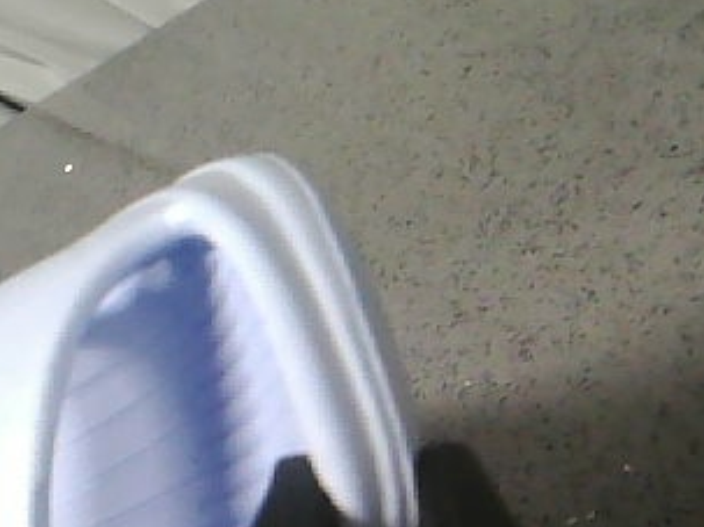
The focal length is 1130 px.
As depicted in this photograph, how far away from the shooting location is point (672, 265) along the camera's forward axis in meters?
0.397

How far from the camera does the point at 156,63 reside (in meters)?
0.822

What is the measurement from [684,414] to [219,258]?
26.0 cm

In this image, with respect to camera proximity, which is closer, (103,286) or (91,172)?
(103,286)

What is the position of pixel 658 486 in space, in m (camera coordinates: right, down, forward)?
(0.099, 0.072, 0.369)

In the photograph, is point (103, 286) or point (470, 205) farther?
point (470, 205)

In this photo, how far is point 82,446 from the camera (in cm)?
16.8

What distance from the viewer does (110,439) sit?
6.54 inches

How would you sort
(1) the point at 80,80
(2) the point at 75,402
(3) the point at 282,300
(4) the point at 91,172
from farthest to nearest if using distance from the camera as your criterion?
(1) the point at 80,80 → (4) the point at 91,172 → (2) the point at 75,402 → (3) the point at 282,300

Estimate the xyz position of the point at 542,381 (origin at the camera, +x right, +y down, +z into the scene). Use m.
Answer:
(0.071, 0.044, 0.425)

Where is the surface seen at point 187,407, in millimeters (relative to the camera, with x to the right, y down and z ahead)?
(-23, 20, 162)

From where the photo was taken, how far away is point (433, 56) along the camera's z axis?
556 millimetres

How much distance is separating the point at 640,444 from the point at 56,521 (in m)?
0.255

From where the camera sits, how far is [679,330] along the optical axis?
0.385 meters

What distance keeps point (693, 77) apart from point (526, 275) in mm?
99

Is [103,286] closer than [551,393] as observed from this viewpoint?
Yes

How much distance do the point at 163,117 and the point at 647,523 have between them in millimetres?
500

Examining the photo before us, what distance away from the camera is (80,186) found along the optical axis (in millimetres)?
843

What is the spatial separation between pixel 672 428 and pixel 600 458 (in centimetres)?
3.0

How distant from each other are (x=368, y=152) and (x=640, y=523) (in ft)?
0.847

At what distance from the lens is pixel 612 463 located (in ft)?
1.271

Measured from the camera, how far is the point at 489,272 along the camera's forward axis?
469mm

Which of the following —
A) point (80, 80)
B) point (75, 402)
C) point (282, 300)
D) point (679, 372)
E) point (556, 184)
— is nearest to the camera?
point (282, 300)
